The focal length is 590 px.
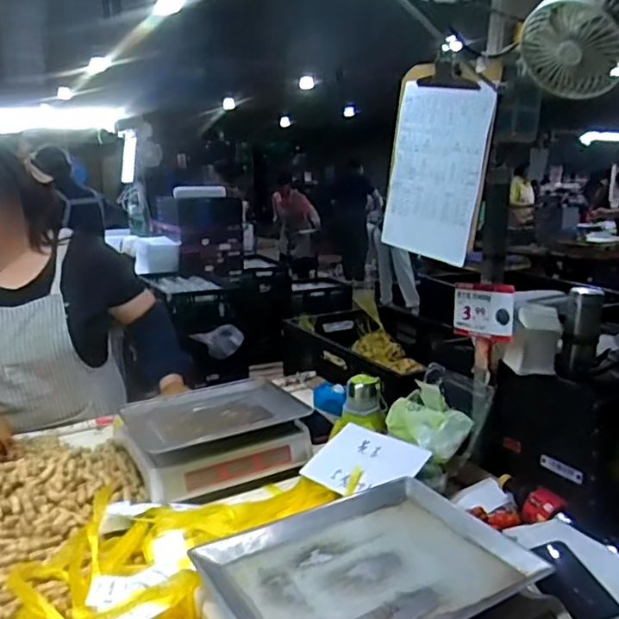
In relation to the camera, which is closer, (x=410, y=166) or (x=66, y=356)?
(x=410, y=166)

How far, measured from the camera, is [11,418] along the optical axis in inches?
49.25

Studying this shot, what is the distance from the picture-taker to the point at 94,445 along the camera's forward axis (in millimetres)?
1249

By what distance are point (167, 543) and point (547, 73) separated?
0.842 metres

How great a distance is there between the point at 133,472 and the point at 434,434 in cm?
56.6

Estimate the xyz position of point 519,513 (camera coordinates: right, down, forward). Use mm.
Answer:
(324, 315, 915)

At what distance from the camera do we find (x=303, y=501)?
0.992m

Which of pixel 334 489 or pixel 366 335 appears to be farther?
pixel 366 335

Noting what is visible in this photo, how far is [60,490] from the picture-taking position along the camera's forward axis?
99.8 centimetres

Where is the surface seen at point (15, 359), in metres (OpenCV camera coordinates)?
(-0.596, 0.102, 1.199)

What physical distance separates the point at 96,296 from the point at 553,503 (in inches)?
41.41

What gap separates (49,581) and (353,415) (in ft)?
2.045

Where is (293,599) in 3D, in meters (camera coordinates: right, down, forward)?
(-0.017, 0.315, 0.643)

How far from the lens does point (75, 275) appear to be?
1.372m

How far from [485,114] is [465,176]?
3.84 inches

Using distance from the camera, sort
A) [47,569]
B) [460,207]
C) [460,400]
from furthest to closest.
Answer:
[460,400], [460,207], [47,569]

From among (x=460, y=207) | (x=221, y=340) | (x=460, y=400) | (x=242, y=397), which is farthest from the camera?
(x=221, y=340)

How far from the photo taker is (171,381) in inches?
56.83

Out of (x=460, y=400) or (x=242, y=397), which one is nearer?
(x=460, y=400)

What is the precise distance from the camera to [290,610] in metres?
0.626

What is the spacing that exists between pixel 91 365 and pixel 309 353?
0.572 metres

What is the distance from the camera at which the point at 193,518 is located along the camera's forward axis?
895 millimetres

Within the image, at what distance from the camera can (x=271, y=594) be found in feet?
2.132
